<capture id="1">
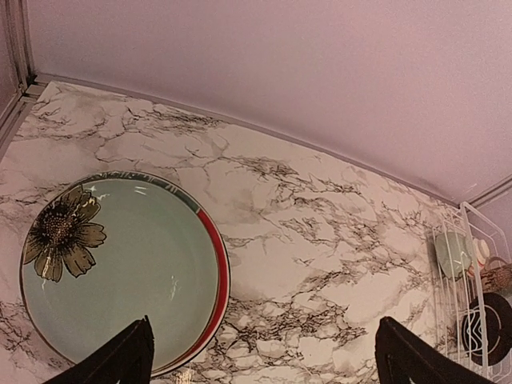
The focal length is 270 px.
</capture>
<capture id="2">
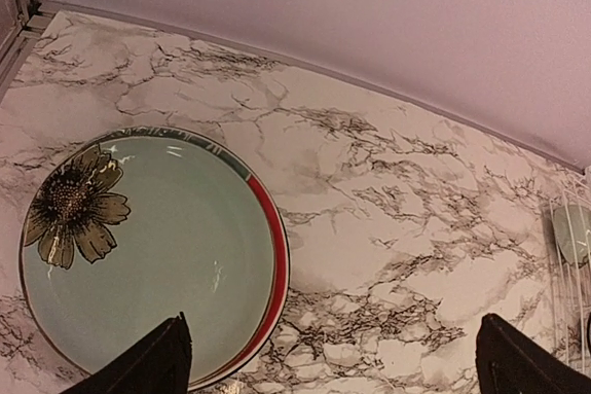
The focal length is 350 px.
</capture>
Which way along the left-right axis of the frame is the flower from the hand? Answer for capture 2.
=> left
